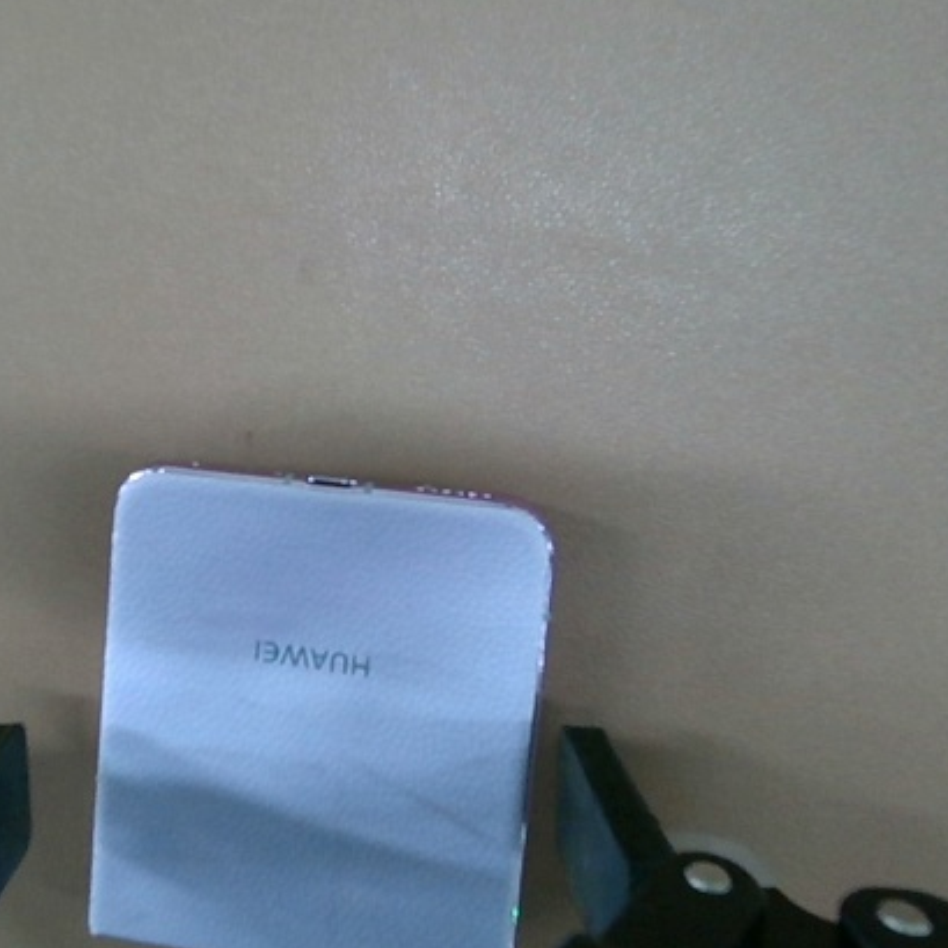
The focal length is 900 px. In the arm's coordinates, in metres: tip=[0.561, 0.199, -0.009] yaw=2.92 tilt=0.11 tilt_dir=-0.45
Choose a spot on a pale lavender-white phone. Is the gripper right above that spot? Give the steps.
Pale lavender-white phone: pixel (321, 696)
Where the gripper would land: (293, 746)
Error right in the image ≈ 0.008 m
Error up in the image ≈ 0.015 m
Image right, in the arm's axes = (cos(yaw), sin(yaw)) = (cos(2.92), sin(2.92)) = (-0.976, 0.220)
Image up, in the arm's axes = (-sin(yaw), cos(yaw)) = (-0.220, -0.976)
Move = error right × image right + error up × image up = 0.008 × (-0.976, 0.220) + 0.015 × (-0.220, -0.976) = (-0.011, -0.013) m
Target = tip + move = (0.561, 0.199) + (-0.011, -0.013) = (0.550, 0.186) m
Distance to move = √((-0.011)² + (-0.013)²) = 0.017 m
Lined up (within 0.02 m)? 0.017 < 0.02, so yes
